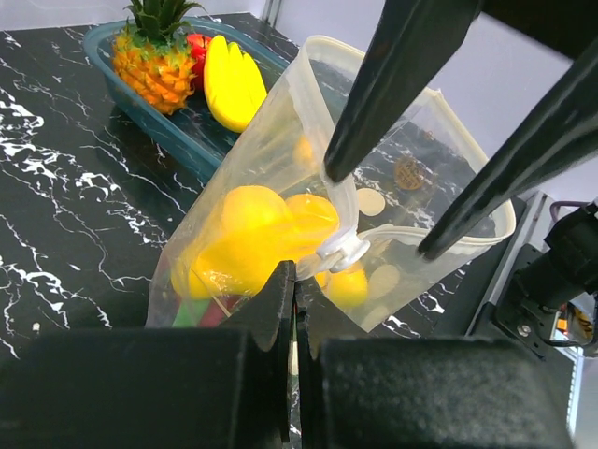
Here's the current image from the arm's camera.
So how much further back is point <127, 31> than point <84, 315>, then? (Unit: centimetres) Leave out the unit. 12.3
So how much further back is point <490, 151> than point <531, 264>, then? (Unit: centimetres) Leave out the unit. 23.4
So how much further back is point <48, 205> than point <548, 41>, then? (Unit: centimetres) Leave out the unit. 25.0
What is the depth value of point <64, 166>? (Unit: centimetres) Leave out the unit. 39.6
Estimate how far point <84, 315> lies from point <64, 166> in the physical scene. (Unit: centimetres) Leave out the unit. 18.6
